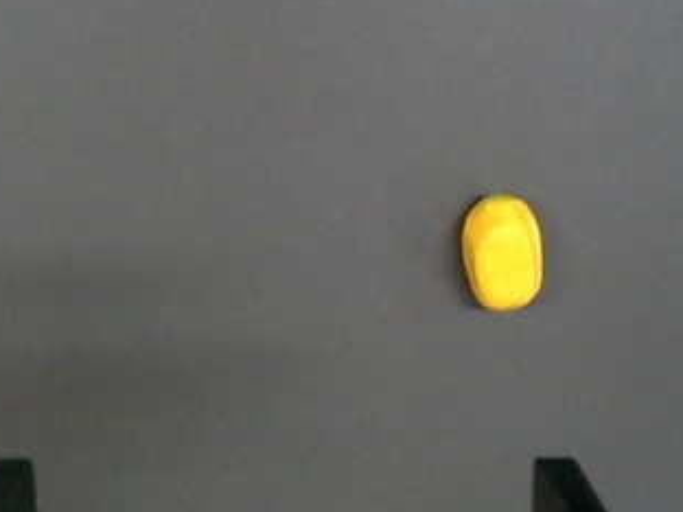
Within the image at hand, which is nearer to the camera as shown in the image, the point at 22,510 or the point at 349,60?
the point at 22,510

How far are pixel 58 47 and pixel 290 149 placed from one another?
0.169 metres

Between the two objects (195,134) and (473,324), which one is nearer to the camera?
(195,134)

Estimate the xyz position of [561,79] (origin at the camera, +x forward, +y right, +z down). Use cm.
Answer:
(57.2, 15.0, -12.1)

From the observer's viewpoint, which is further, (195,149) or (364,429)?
(364,429)

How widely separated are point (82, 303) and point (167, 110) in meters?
0.150

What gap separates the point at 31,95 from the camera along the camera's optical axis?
55.3 cm

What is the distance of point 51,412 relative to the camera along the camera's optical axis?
615 millimetres

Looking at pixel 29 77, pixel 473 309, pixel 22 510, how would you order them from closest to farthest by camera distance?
pixel 22 510 → pixel 29 77 → pixel 473 309

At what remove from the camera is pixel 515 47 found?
56.4 centimetres

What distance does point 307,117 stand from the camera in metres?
0.568

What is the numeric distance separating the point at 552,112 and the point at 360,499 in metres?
0.318

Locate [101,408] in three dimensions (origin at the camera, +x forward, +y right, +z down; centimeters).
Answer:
(61.6, -17.3, 10.9)

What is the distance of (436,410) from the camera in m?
0.632

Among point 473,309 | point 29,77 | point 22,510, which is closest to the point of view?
point 22,510

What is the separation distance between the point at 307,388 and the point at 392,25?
10.44 inches

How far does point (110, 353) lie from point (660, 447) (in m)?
0.414

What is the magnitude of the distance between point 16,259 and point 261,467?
0.232 meters

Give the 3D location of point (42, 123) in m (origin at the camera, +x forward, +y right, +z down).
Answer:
(0.559, -0.201, -0.090)

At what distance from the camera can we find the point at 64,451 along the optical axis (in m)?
0.624

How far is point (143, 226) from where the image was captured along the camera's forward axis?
582 millimetres

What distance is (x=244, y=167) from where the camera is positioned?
22.64 inches

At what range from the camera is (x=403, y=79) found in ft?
1.855
